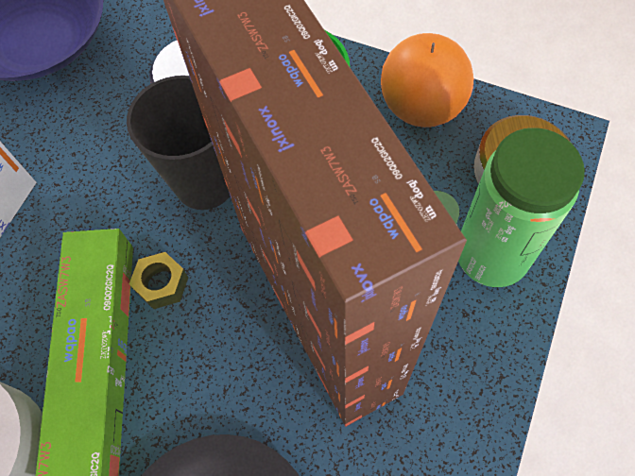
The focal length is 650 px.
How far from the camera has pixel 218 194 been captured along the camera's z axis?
0.564 meters

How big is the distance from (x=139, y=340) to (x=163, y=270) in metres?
0.062

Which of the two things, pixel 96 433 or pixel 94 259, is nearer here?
pixel 96 433

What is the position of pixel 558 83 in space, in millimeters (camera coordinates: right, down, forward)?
(546, -350, 1431)

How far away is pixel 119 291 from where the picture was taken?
525mm

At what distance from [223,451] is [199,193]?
0.682ft

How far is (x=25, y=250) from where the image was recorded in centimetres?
57.4

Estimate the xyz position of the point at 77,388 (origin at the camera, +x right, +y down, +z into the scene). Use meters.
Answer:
(-0.174, 0.110, 0.482)

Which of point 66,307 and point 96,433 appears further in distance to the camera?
point 66,307

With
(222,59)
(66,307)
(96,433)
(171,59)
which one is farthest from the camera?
(171,59)

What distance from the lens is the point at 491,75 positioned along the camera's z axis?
1448 mm

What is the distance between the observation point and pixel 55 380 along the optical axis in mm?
486

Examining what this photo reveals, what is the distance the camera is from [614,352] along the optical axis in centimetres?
117.3

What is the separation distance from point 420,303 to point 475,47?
1.326 metres

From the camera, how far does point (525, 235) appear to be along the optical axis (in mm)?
442

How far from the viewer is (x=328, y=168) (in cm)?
25.3

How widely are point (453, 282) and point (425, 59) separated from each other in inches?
7.58
